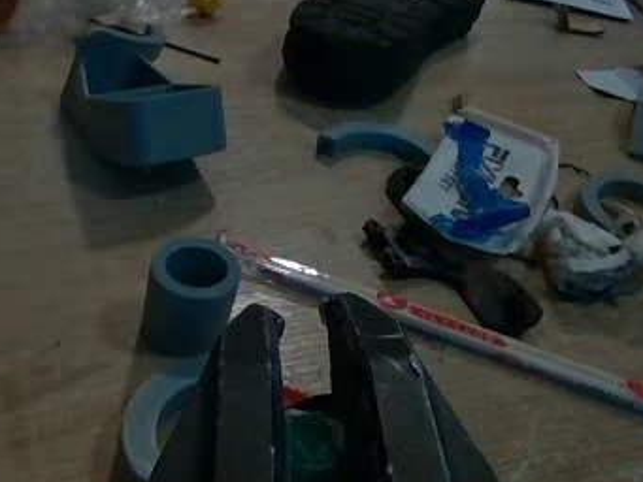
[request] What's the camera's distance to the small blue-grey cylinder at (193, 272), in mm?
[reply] Roughly 244 millimeters from the viewpoint.
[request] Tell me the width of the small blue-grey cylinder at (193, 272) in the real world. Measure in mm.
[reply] roughly 26 millimeters
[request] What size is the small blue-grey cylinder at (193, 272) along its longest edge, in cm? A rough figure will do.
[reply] About 4 centimeters, I think.
